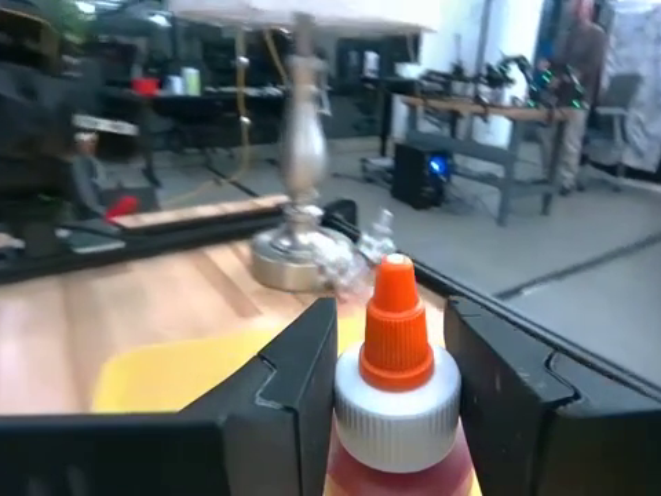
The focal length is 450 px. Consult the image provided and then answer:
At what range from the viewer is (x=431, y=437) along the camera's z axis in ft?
0.29

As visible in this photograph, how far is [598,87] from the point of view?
4251 millimetres

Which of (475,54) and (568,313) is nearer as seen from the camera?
(568,313)

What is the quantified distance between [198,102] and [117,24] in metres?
0.95

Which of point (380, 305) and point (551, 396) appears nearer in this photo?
point (551, 396)

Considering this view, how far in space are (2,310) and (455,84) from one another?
3.90 m

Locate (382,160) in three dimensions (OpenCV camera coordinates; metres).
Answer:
(0.495, -0.832, 4.224)

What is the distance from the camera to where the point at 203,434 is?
35 mm

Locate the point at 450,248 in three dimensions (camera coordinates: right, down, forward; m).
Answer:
(0.782, 0.004, 2.852)

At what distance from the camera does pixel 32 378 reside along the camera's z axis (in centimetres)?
36.3

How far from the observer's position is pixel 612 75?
14.247ft

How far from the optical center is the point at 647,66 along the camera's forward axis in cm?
409.8

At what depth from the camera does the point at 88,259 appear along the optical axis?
549mm

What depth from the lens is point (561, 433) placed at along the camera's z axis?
0.06 m

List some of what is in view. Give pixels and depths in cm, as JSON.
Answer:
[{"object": "red bottle", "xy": [393, 400], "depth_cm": 8.8}]

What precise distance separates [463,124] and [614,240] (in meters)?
1.70

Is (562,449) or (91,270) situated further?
(91,270)

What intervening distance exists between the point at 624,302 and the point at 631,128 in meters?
3.01
